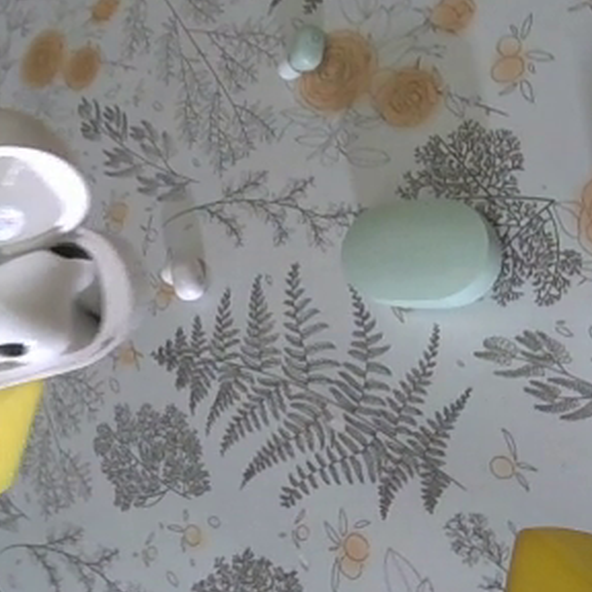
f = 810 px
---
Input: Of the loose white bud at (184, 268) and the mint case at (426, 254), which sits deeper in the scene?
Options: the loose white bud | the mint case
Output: the loose white bud
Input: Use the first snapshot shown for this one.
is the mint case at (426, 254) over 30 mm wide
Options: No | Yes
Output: Yes
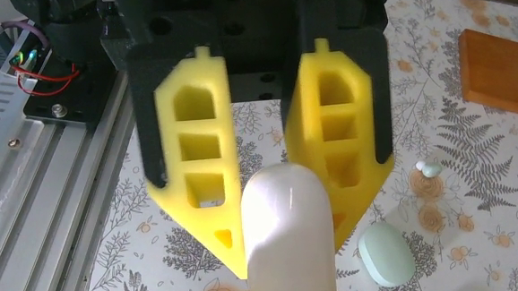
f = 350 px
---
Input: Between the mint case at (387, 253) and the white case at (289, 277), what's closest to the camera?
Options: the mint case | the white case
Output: the white case
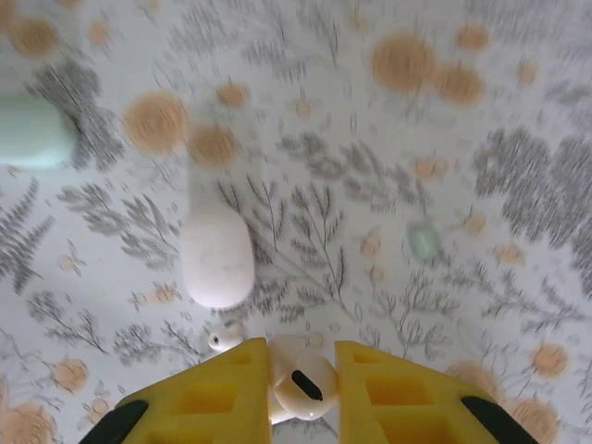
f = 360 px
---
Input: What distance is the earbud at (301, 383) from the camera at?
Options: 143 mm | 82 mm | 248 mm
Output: 82 mm
